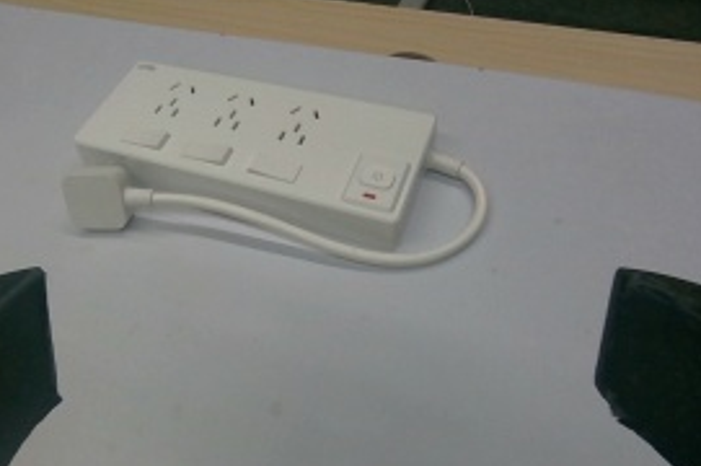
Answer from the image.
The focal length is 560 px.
**Question:** Measured horizontally, which is nearer the left border of the photo: the plug at pixel (94, 185) or the white power strip at pixel (301, 161)?
**Answer:** the plug

**Question:** Suppose the image were accidentally flipped horizontally. Would the white power strip at pixel (301, 161) then show up to the right or left of the plug at pixel (94, 185)?
**Answer:** left

